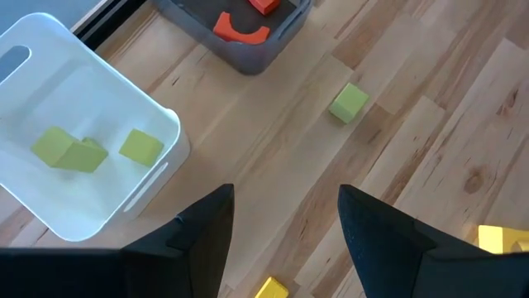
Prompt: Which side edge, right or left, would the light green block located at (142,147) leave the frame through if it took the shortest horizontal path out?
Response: Left.

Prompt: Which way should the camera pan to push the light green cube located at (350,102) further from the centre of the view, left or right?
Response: Left.

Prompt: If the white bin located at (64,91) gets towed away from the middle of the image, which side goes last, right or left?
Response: Right.

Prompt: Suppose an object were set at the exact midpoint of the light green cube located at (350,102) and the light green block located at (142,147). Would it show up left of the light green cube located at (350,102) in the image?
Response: Yes.

